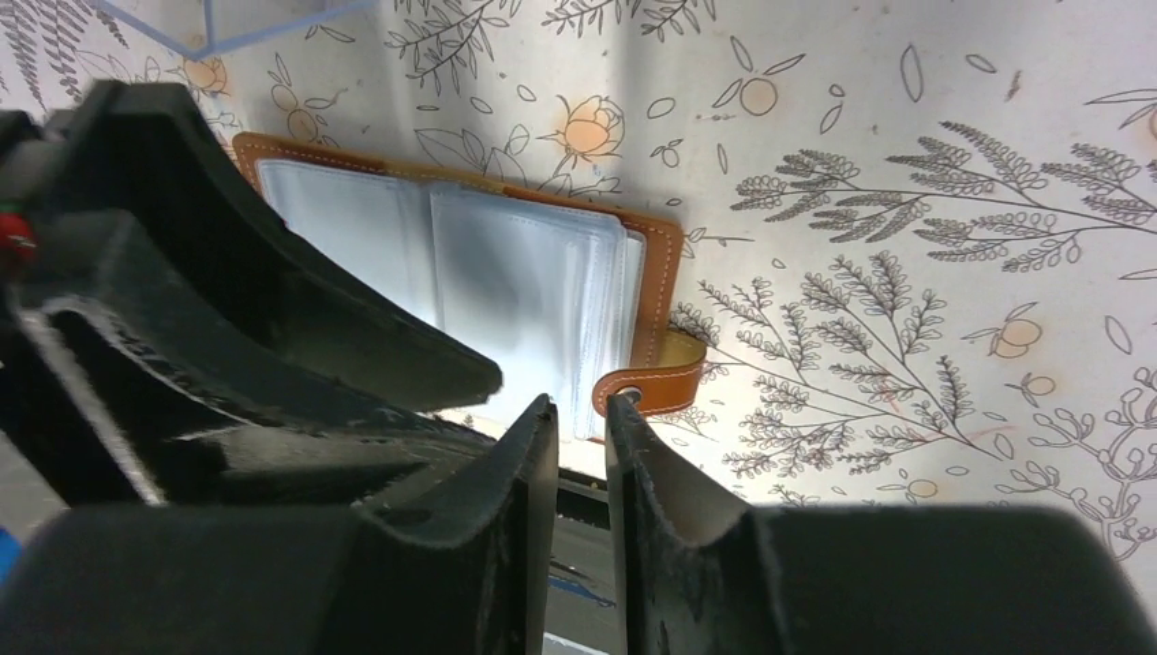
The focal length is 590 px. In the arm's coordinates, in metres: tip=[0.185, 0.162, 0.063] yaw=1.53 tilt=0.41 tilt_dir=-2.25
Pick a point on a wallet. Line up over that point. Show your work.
Wallet: pixel (532, 272)
Spot straight below the gripper: (637, 297)
Offset right in the picture ~ -0.036 m
Offset up in the picture ~ 0.003 m
Picture right, in the arm's axes = (cos(yaw), sin(yaw)) = (cos(1.53), sin(1.53)) = (0.041, 0.999)
Picture up, in the arm's axes = (-sin(yaw), cos(yaw)) = (-0.999, 0.041)
Move = offset right * picture right + offset up * picture up = -0.036 * (0.041, 0.999) + 0.003 * (-0.999, 0.041) = (-0.004, -0.036) m
Target = tip + move = (0.185, 0.162) + (-0.004, -0.036) = (0.181, 0.126) m
Length of the move = sqrt((-0.004)**2 + (-0.036)**2) = 0.036 m
Lined up before moving (within 0.02 m)? 0.036 >= 0.02, so no
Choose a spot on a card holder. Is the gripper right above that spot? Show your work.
Card holder: pixel (661, 374)
Spot straight below the gripper: (637, 297)
Offset right in the picture ~ 0.012 m
Offset up in the picture ~ -0.020 m
Picture right, in the arm's axes = (cos(yaw), sin(yaw)) = (cos(1.53), sin(1.53)) = (0.041, 0.999)
Picture up, in the arm's axes = (-sin(yaw), cos(yaw)) = (-0.999, 0.041)
Move = offset right * picture right + offset up * picture up = 0.012 * (0.041, 0.999) + (-0.020) * (-0.999, 0.041) = (0.020, 0.011) m
Target = tip + move = (0.185, 0.162) + (0.020, 0.011) = (0.205, 0.173) m
Length of the move = sqrt(0.020**2 + 0.011**2) = 0.023 m
Lined up (within 0.02 m)? 0.023 >= 0.02, so no
